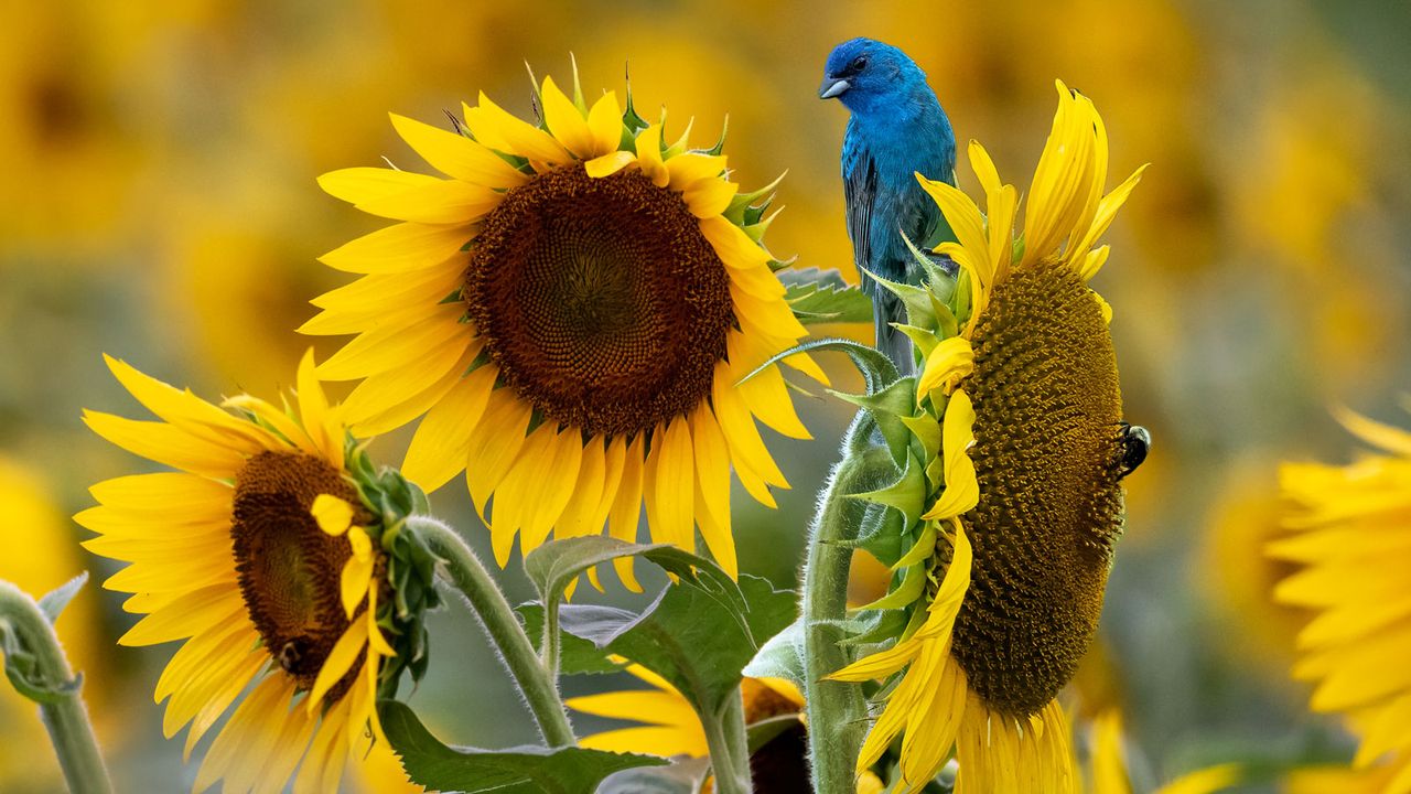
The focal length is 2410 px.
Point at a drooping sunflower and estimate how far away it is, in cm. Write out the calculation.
Location: (568, 322)
Edge pixels: (343, 170), (784, 483)
Size in pixels = sqrt((784 - 343)^2 + (483 - 170)^2) = 541 px
Actual size: about 20.0 cm
Distance = focal length * actual size / size in pixels = 2410 * 20.0 / 541 = 89.1 cm
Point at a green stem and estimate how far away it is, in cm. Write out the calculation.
Location: (827, 619)
Edge pixels: (827, 792), (861, 412)
Size in pixels = sqrt((861 - 827)^2 + (792 - 412)^2) = 382 px
Actual size: about 12.5 cm
Distance = focal length * actual size / size in pixels = 2410 * 12.5 / 382 = 78.9 cm
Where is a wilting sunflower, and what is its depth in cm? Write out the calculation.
Location: (1008, 478)
Edge pixels: (968, 789), (1058, 88)
Size in pixels = sqrt((1058 - 968)^2 + (789 - 88)^2) = 707 px
Actual size: about 23.9 cm
Distance = focal length * actual size / size in pixels = 2410 * 23.9 / 707 = 81.5 cm
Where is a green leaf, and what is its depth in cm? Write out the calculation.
Location: (689, 634)
Edge pixels: (568, 632), (794, 618)
Size in pixels = sqrt((794 - 568)^2 + (632 - 618)^2) = 226 px
Actual size: about 8.0 cm
Distance = focal length * actual size / size in pixels = 2410 * 8.0 / 226 = 85.3 cm
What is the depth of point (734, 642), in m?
0.857
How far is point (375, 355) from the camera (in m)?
0.888
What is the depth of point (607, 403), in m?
0.905
